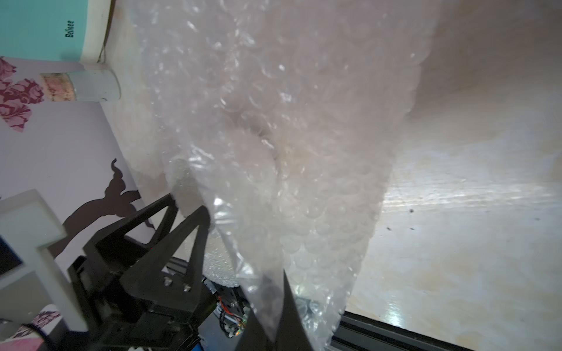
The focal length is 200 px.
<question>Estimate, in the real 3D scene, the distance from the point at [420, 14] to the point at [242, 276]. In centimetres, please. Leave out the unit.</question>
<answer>17.7</answer>
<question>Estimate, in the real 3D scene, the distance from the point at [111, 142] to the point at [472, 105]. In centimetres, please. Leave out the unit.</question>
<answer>81.6</answer>
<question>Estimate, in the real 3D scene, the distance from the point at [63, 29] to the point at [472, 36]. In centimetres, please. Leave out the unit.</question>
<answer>56.7</answer>
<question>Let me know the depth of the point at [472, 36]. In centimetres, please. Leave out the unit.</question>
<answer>11.5</answer>
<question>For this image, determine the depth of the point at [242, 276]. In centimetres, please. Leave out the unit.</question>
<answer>8.6</answer>
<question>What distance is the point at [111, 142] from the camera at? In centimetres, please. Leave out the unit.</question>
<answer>62.3</answer>
